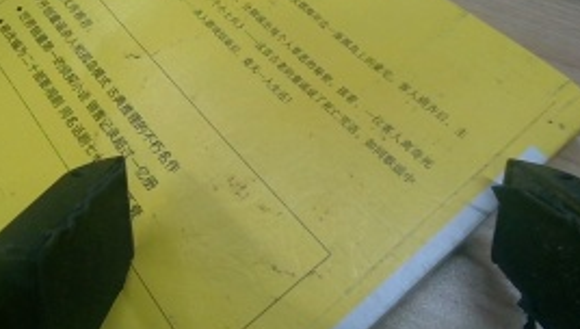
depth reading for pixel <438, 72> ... 11.9cm
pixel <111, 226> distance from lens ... 7.7cm
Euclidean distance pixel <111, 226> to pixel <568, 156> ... 10.9cm
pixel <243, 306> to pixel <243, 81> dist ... 4.9cm
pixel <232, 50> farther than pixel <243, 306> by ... 2.5cm
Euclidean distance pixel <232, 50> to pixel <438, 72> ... 5.1cm
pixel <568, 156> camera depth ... 12.0cm
